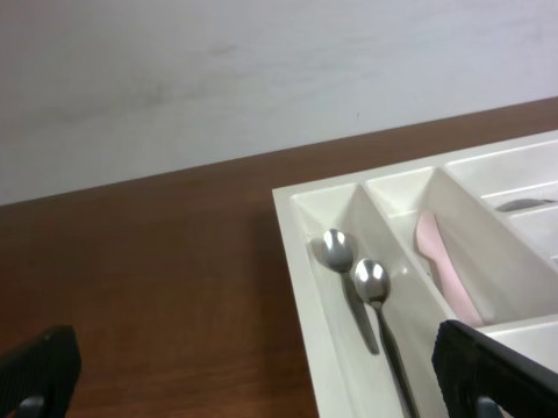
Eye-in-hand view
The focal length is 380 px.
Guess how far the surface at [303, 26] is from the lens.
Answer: 20.9 inches
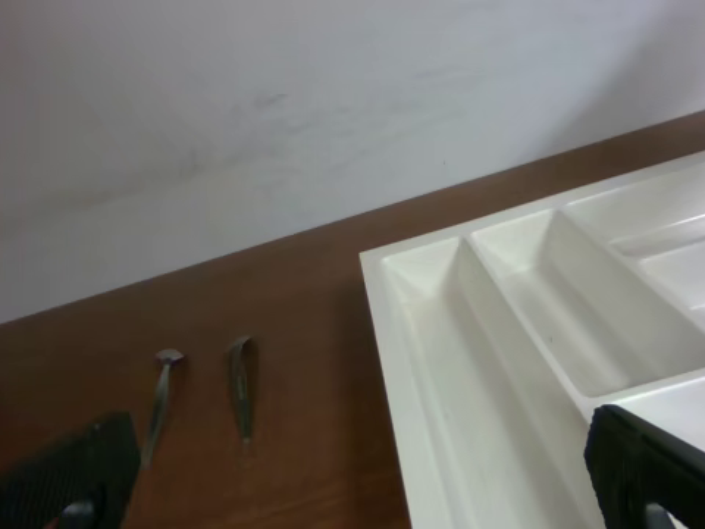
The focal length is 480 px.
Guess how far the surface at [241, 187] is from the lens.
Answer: 24.2 inches
